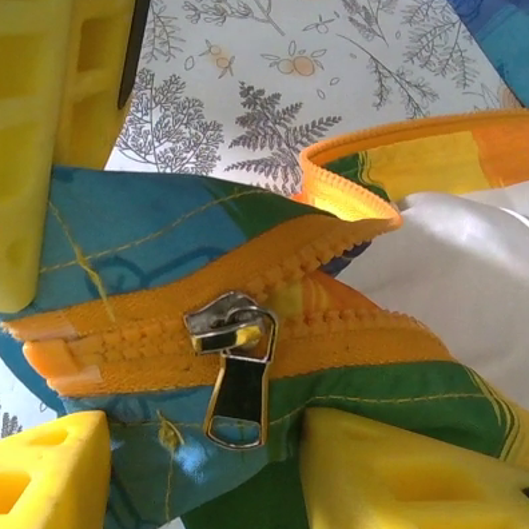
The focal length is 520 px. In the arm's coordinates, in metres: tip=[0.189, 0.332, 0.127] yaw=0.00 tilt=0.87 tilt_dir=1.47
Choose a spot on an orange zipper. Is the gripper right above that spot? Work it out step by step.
Orange zipper: at (142, 330)
Going straight down, the gripper lands at: (205, 434)
Gap right in the image ≈ -0.012 m
Gap up in the image ≈ 0.014 m
Image right, in the arm's axes = (cos(yaw), sin(yaw)) = (cos(0.00), sin(0.00)) = (1.000, 0.000)
Image up, in the arm's axes = (-sin(yaw), cos(yaw)) = (0.000, 1.000)
Move = gap right × image right + gap up × image up = -0.012 × (1.000, 0.000) + 0.014 × (0.000, 1.000) = (-0.012, 0.014) m
New position = tip + move = (0.189, 0.332) + (-0.012, 0.014) = (0.177, 0.346) m
Length of the move = √((-0.012)² + 0.014²) = 0.018 m
Lined up (within 0.02 m)? 0.018 < 0.02, so yes
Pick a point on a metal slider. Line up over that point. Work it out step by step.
Metal slider: at (230, 325)
Going straight down, the gripper lands at: (205, 434)
Gap right in the image ≈ 0.001 m
Gap up in the image ≈ 0.015 m
Image right, in the arm's axes = (cos(yaw), sin(yaw)) = (cos(0.00), sin(0.00)) = (1.000, 0.000)
Image up, in the arm's axes = (-sin(yaw), cos(yaw)) = (0.000, 1.000)
Move = gap right × image right + gap up × image up = 0.001 × (1.000, 0.000) + 0.015 × (0.000, 1.000) = (0.001, 0.015) m
New position = tip + move = (0.189, 0.332) + (0.001, 0.015) = (0.190, 0.347) m
Length of the move = √(0.001² + 0.015²) = 0.015 m
Lined up to begin with (within 0.02 m)? 0.015 < 0.02, so yes
